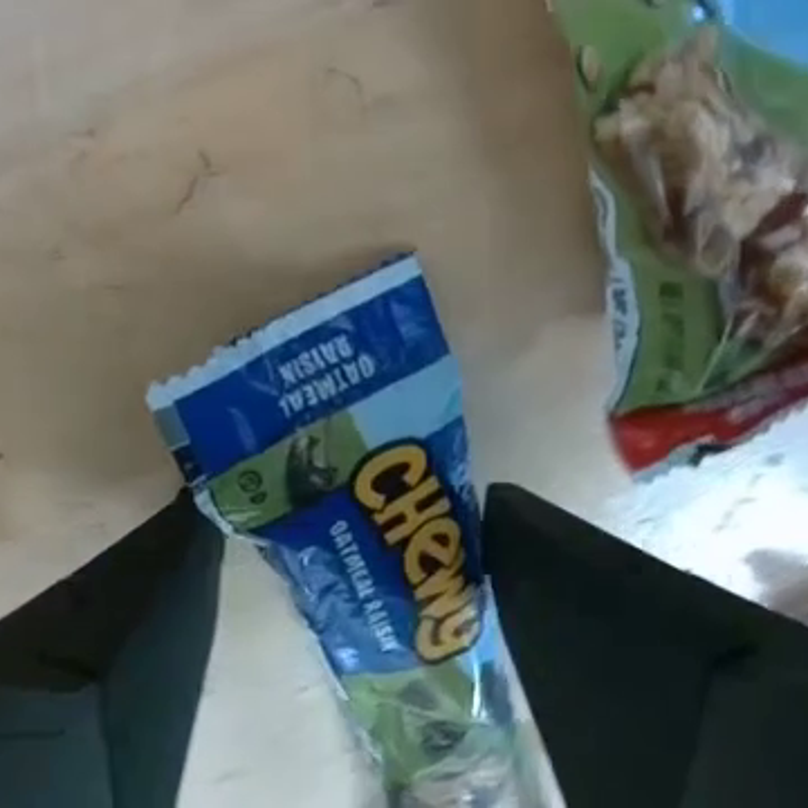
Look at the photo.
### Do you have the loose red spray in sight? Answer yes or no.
no

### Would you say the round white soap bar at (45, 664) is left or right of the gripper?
no round white soap bar visible

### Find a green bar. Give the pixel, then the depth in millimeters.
(728, 248), 82 mm

